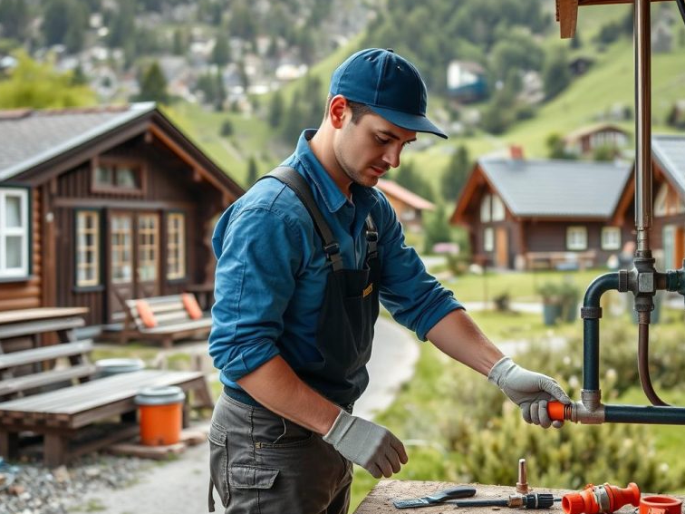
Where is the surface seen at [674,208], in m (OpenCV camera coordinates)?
(7.12, -1.05, 17.80)

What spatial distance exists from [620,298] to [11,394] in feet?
41.7

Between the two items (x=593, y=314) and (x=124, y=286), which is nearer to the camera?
(x=593, y=314)

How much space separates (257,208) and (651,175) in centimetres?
108

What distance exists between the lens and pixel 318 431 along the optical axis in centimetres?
224

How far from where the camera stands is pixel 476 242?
33.9 m

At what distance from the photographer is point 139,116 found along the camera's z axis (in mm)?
14741

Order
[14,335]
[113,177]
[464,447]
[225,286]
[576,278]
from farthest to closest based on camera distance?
[576,278] > [113,177] > [14,335] > [464,447] > [225,286]

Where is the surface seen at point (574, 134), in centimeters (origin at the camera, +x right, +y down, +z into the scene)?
(2002, -1059, 7223)

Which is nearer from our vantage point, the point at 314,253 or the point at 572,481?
the point at 314,253

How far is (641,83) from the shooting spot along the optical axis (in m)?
2.33

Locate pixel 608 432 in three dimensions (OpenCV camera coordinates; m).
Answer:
(1.83, 1.21, 5.74)

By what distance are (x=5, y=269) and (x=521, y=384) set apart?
1128cm

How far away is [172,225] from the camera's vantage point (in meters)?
17.5

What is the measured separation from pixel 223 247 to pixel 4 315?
7767 mm

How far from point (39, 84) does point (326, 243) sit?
4735cm

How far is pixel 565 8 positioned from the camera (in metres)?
2.98

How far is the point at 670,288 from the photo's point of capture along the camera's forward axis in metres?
2.13

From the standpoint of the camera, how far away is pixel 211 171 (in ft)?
55.6

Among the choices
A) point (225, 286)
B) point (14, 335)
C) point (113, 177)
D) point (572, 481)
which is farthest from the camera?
point (113, 177)

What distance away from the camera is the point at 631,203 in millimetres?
20871

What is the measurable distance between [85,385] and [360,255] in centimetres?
642

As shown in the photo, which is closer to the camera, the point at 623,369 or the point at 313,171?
the point at 313,171
